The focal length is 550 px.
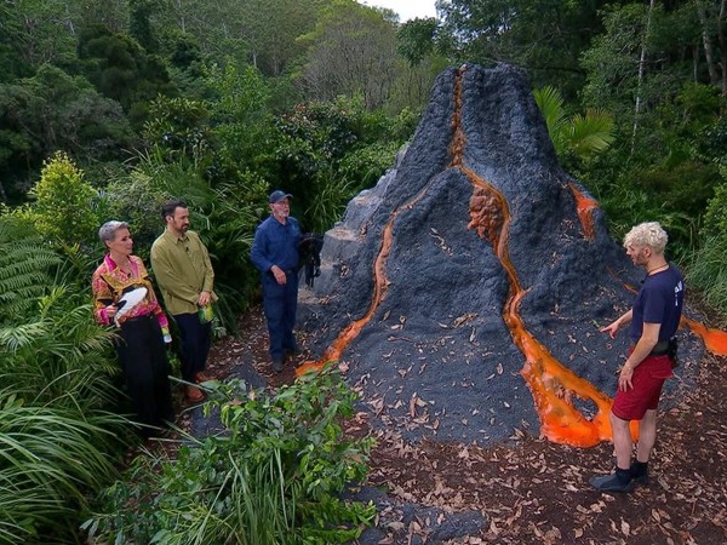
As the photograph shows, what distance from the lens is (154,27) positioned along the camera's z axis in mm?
31088

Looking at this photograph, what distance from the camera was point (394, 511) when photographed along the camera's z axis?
312 cm

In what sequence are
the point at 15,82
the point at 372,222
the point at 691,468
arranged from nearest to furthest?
the point at 691,468 → the point at 372,222 → the point at 15,82

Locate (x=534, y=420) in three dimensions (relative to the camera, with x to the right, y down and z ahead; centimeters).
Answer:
(122, 105, 382)

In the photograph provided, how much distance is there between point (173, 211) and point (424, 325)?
2122 mm

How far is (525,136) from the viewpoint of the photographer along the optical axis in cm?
512

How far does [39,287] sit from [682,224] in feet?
23.6

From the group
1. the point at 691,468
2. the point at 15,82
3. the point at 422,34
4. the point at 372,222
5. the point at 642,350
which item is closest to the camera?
the point at 642,350

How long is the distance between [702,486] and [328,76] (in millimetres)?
21951

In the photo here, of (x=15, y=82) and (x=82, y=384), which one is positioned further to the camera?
(x=15, y=82)

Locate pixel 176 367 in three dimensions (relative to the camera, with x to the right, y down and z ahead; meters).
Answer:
(-1.54, 0.79, 4.72)

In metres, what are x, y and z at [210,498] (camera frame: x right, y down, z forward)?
(-0.77, 1.15, 2.88)

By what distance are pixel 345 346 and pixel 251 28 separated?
36.9 m

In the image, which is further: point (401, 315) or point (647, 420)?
point (401, 315)

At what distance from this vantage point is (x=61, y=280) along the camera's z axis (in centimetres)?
465

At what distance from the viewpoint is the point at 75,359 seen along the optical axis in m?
3.82

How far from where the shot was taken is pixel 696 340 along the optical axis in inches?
185

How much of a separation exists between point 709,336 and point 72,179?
18.7 ft

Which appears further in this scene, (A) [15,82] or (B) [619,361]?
(A) [15,82]

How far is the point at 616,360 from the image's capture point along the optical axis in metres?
4.21

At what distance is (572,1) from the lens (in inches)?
462

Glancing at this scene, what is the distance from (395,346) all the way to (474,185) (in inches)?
65.0

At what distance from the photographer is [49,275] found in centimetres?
461
